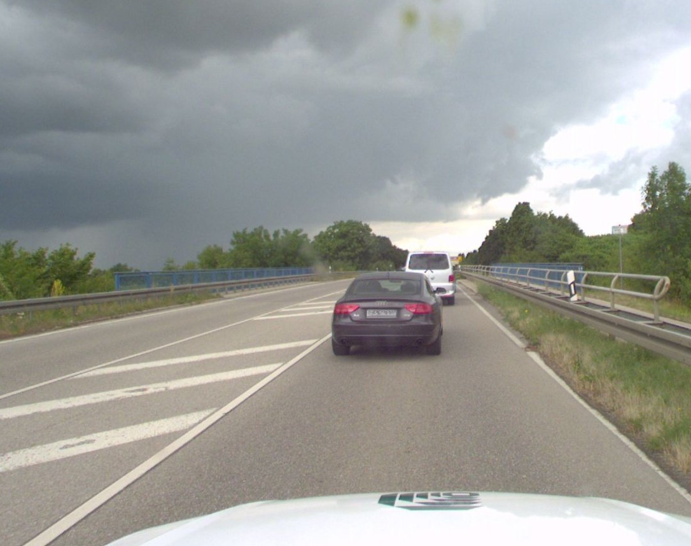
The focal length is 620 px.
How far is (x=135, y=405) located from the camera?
23.6 ft

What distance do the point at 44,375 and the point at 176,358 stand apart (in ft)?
6.38

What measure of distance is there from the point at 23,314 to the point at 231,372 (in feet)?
35.7

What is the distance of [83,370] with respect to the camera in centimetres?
965

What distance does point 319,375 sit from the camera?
8.61 meters

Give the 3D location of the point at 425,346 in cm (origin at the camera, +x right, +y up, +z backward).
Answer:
(139, -120, -1013)

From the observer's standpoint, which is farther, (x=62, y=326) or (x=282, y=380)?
(x=62, y=326)

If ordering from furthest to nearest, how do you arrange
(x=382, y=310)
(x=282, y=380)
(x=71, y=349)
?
(x=71, y=349)
(x=382, y=310)
(x=282, y=380)

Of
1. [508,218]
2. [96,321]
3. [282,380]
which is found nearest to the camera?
[282,380]

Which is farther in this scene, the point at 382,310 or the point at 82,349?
the point at 82,349

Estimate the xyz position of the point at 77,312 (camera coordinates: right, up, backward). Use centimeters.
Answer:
(-741, -110, -1863)

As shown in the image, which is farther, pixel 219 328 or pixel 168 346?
pixel 219 328

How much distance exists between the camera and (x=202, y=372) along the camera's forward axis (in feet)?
30.2

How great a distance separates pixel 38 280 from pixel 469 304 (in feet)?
50.4

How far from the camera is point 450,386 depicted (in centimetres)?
765

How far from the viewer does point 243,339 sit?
13.1 meters

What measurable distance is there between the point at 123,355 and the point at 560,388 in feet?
24.9

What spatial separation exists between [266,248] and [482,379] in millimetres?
49103

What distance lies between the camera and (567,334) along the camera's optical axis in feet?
34.1

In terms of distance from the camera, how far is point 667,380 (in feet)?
20.0

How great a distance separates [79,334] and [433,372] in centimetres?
984

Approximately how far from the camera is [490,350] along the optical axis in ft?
34.5

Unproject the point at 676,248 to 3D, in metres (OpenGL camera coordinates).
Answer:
(11.42, 0.82, -19.89)
